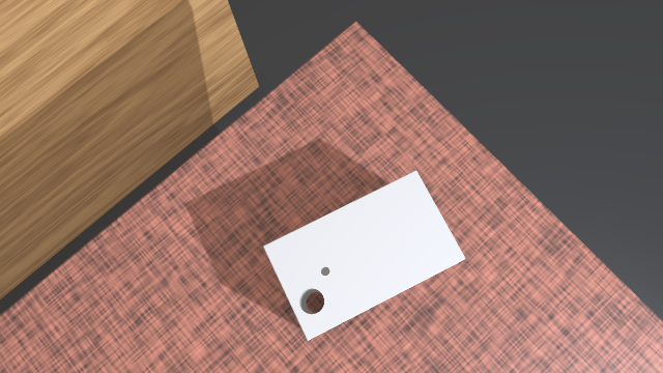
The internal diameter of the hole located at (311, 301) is 2 centimeters.
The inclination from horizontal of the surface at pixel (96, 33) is 90°.
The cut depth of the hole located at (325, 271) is 1 centimeter.
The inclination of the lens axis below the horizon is 77°.
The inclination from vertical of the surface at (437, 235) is 90°.
